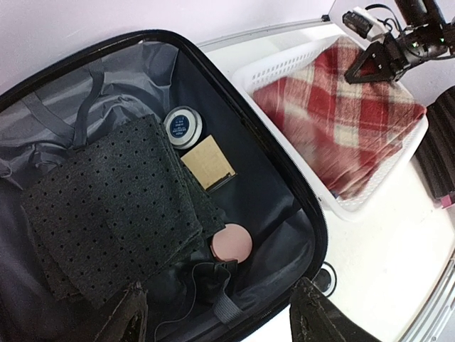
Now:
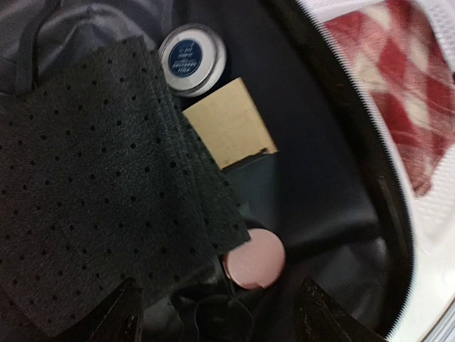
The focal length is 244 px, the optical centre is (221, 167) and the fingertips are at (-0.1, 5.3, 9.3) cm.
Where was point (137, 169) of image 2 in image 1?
[156, 186]
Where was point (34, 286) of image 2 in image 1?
[85, 262]
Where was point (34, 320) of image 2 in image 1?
[82, 287]
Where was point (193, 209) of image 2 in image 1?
[188, 202]
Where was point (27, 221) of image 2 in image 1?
[84, 222]
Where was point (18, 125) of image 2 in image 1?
[80, 164]
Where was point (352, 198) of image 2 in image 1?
[283, 194]
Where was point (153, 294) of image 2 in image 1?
[166, 257]
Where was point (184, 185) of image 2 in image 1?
[182, 191]
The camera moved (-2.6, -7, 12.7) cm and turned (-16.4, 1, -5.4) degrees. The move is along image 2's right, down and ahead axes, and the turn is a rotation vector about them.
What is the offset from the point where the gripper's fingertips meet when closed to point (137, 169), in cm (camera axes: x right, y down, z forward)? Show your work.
In image 1: (156, 186)
Lens distortion: small
Without the rotation = (156, 186) rotated by (16.4, -1, 5.4) degrees = (152, 109)
Parallax in y = 109 − 169 = -60 px
Pixels from centre = 109 − 167 = -58 px
Depth = (focal length × move down − pixels from centre × move ahead) / parallax = (244 × (-7) − (-58) × 12.7) / (-60) = (-1708 − (-736.6)) / (-60) = -971.4 / (-60) = 16.2 cm
Right of the camera ≈ -5.8 cm
Down from the camera ≈ 0.1 cm
From the fingertips = (right, down, depth) − fingertips = (-5.8, 0.1, 16.2) − (-0.1, 5.3, 9.3) = (-5.7, -5.2, 6.9) cm
If I closed now, would that point be between the fingertips? no
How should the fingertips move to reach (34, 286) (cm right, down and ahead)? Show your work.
In image 1: (85, 262)
Lens distortion: too large to triangulate
Depth by eye ≈ 13.9 cm
Right of the camera ≈ -15.1 cm
Down from the camera ≈ 9.6 cm
From the fingertips = (right, down, depth) − fingertips = (-15.1, 9.6, 13.9) − (-0.1, 5.3, 9.3) = (-15.0, 4.3, 4.6) cm
If I closed now, would that point be between the fingertips? no
